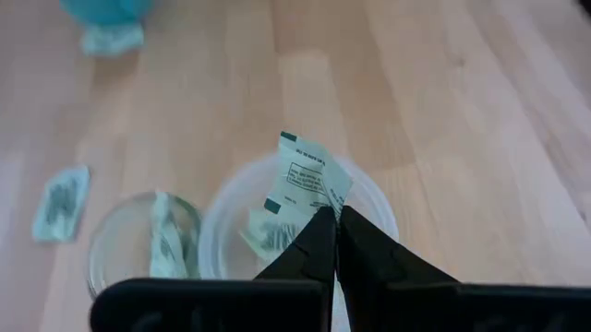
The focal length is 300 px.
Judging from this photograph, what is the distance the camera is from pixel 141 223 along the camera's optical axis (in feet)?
0.749

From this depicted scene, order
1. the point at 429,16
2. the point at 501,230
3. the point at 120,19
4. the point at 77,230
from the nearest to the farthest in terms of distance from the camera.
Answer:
the point at 501,230, the point at 77,230, the point at 429,16, the point at 120,19

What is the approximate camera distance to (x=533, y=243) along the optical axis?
0.645 feet

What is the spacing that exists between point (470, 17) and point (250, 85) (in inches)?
8.60

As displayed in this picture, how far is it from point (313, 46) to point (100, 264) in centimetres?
25.6

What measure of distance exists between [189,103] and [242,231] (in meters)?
0.139

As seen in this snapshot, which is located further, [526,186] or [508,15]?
[508,15]

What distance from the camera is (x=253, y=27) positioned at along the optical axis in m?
0.304

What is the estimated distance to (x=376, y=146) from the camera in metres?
0.237

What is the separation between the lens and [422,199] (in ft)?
0.708

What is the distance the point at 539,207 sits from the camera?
206 mm

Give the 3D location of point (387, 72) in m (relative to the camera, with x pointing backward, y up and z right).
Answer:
(-0.265, 0.086, 0.079)

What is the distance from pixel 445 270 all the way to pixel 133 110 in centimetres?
28.9

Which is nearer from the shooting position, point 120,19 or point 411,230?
point 411,230

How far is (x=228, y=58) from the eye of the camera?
0.290 metres

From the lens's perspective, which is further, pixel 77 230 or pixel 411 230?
pixel 77 230

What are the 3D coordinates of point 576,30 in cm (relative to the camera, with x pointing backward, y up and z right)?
(-26.4, 12.3, 24.8)

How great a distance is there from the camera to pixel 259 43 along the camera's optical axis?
0.965ft

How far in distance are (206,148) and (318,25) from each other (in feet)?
0.543

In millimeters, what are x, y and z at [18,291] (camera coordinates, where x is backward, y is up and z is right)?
(-216, -89, -204)

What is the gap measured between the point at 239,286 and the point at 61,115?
0.334 meters

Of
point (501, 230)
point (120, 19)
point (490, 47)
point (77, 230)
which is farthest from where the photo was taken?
point (120, 19)

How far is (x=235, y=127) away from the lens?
10.09 inches
